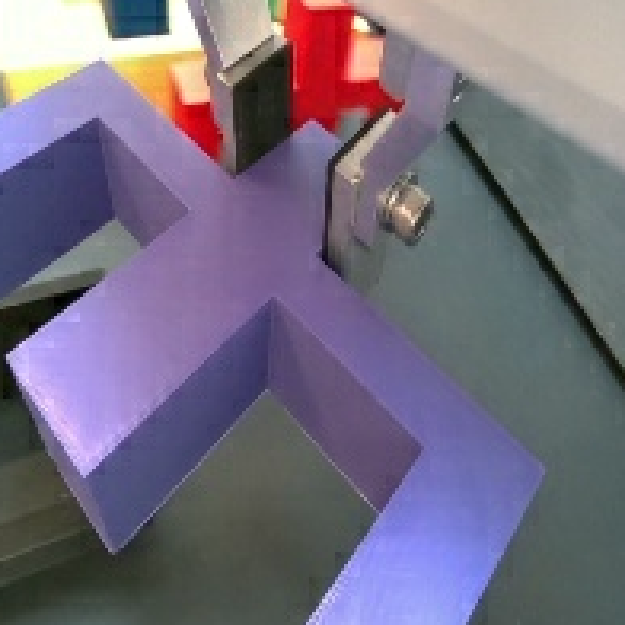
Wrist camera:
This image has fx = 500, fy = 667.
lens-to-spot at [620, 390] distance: 30.4 cm
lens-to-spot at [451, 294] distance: 31.9 cm
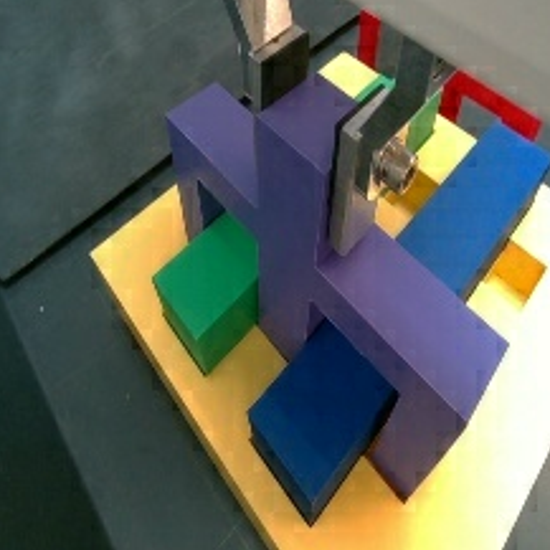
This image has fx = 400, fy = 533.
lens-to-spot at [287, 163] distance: 13.1 cm
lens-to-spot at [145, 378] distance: 26.0 cm
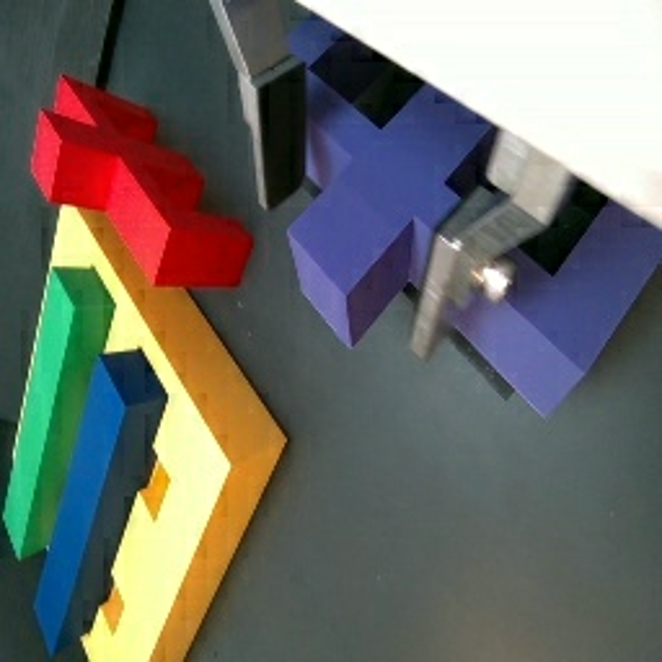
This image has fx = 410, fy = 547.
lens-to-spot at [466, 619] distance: 21.2 cm
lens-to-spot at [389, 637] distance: 23.9 cm
